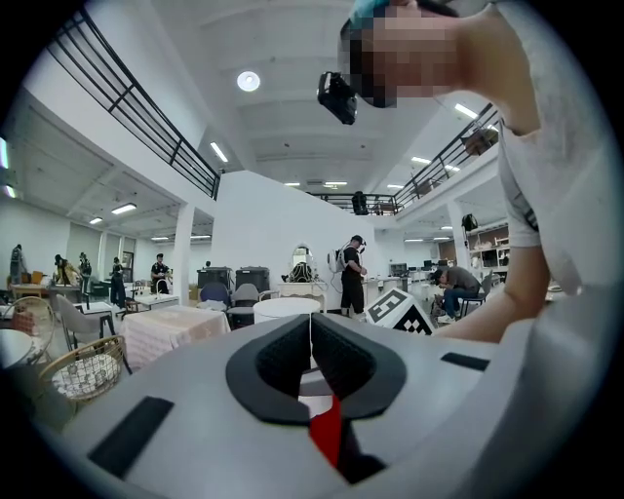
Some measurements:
Depth estimate for the spot at (202, 148), please.
In camera coordinates, the spot at (202, 148) has a depth of 3.84 m.

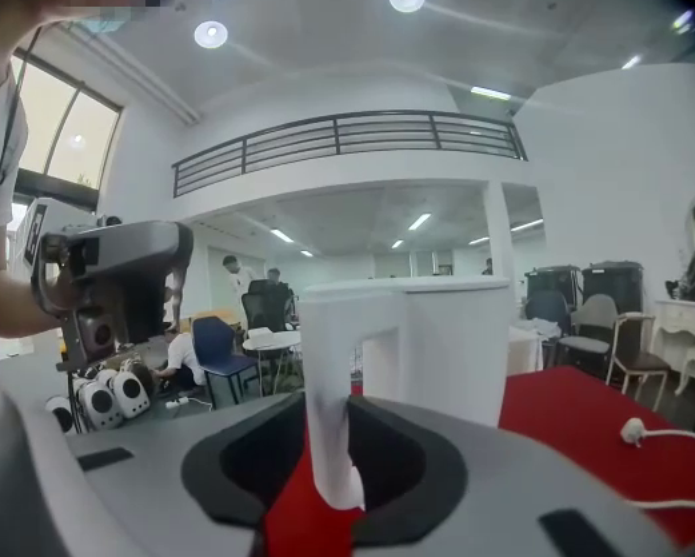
Depth estimate for the spot at (227, 251), please.
In camera coordinates, the spot at (227, 251) has a depth of 4.73 m.

